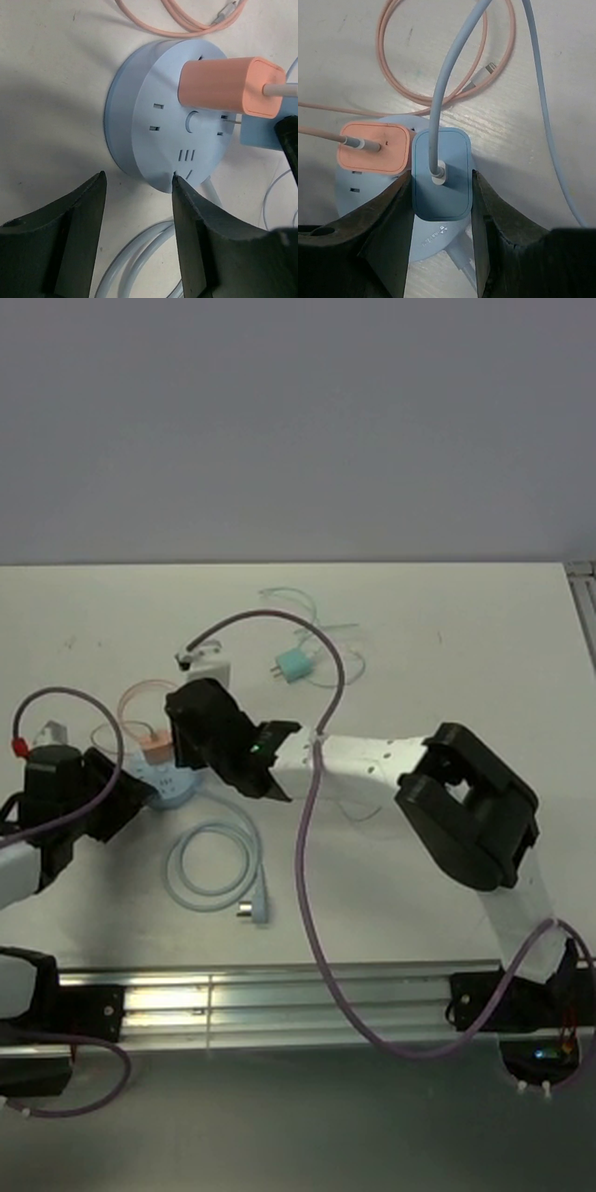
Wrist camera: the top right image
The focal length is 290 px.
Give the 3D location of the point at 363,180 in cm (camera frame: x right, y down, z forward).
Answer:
(-5.8, 2.1, 20.2)

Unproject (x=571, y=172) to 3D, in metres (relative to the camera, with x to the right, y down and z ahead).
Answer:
(0.085, 0.016, 0.196)

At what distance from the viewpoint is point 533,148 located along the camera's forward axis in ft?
0.669

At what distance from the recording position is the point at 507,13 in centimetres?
21.5

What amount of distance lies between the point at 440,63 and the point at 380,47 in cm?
5.4

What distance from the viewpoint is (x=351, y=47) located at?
0.246 m

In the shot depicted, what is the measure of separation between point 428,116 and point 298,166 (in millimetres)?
123

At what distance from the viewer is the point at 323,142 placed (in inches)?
9.70

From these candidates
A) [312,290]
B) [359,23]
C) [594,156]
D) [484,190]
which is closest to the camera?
[312,290]

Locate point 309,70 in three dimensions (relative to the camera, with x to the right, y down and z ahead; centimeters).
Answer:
(-12.0, -6.9, 25.5)

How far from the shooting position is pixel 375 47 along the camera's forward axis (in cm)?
24.1

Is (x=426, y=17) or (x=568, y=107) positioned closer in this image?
(x=568, y=107)

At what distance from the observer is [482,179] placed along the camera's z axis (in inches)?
5.20

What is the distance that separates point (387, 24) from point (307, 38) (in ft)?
0.255

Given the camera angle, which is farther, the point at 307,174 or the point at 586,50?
the point at 307,174

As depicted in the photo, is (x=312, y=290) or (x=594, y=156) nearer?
(x=312, y=290)

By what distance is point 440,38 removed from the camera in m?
0.227

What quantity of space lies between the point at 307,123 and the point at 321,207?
0.073 meters

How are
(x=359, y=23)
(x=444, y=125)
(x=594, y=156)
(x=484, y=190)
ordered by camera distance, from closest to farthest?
(x=484, y=190) → (x=594, y=156) → (x=444, y=125) → (x=359, y=23)

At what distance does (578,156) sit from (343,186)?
0.539 ft

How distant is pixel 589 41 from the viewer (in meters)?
0.199

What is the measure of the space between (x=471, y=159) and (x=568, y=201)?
100mm

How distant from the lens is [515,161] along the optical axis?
0.206m
